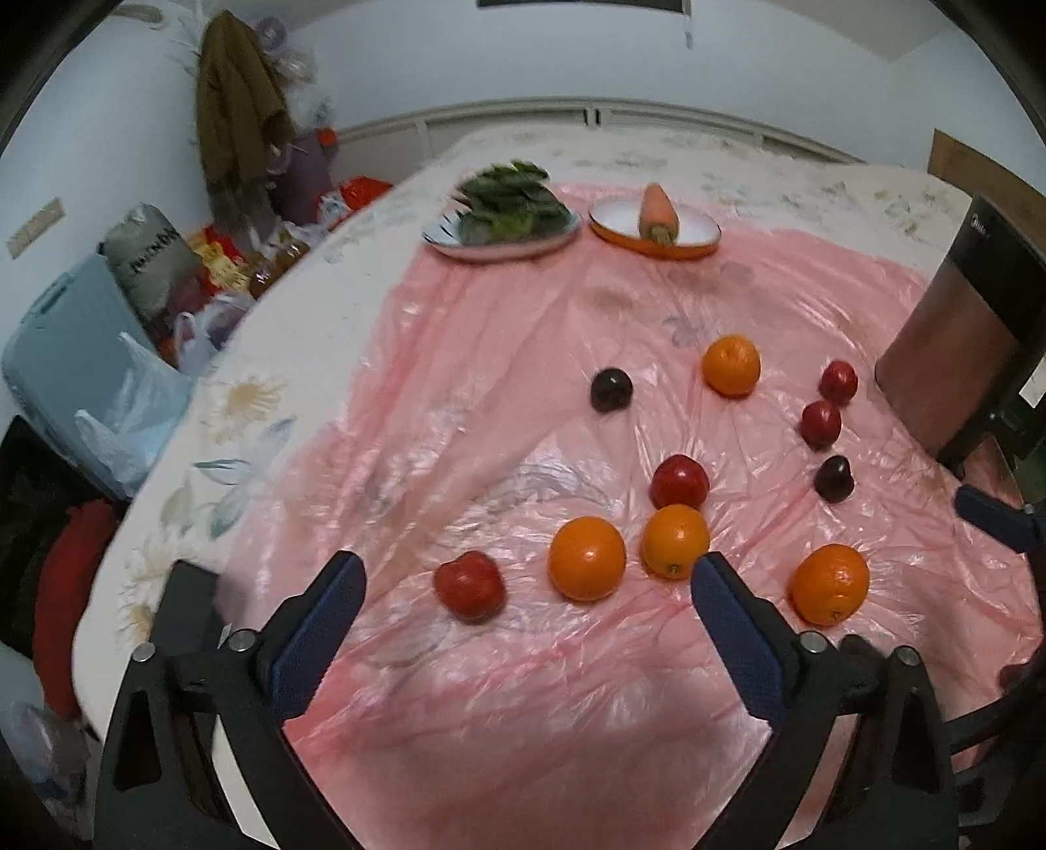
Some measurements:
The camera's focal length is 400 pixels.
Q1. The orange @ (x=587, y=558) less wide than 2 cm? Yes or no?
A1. No.

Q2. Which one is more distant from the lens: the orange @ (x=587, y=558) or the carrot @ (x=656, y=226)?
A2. The carrot.

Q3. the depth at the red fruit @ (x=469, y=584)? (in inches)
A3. 6.8 in.

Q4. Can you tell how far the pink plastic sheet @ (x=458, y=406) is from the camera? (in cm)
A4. 25.6 cm.

